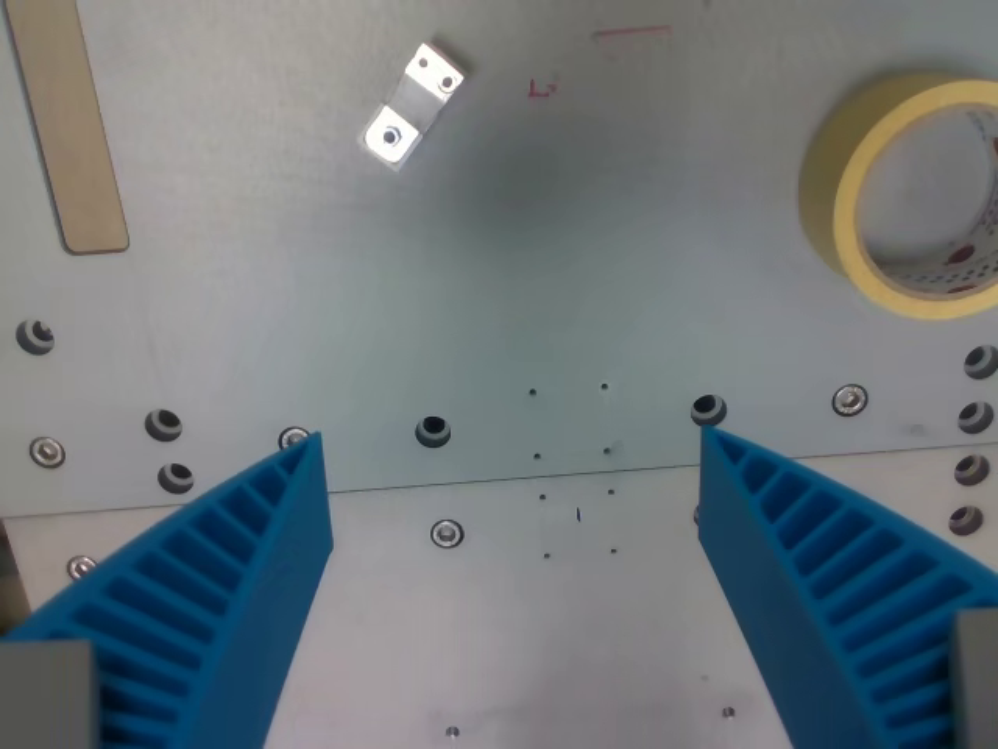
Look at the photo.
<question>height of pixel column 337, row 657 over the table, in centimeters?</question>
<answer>0.0 centimetres</answer>
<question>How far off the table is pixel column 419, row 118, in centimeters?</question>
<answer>2.1 centimetres</answer>
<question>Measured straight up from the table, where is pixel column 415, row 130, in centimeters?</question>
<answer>2.0 centimetres</answer>
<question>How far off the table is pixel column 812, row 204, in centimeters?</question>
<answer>2.1 centimetres</answer>
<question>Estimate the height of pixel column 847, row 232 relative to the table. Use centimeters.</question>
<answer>5.1 centimetres</answer>
